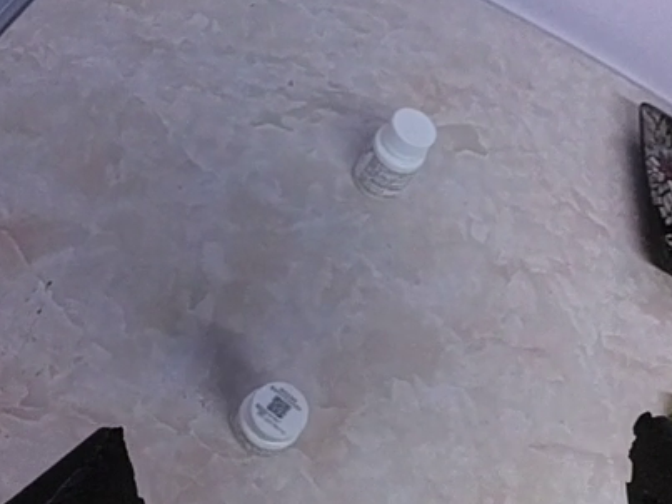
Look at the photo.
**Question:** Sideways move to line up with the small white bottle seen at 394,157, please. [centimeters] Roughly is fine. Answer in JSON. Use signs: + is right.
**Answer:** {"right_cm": 1}

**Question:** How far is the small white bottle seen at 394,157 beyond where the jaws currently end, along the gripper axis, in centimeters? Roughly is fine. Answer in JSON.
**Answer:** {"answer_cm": 25}

